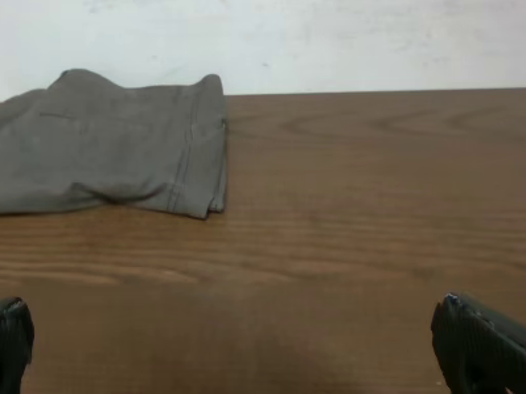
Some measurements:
the grey cloth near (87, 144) ahead of fingertips along the gripper's axis:
33.4 cm
side offset from the gripper to the grey cloth:
14.9 cm left
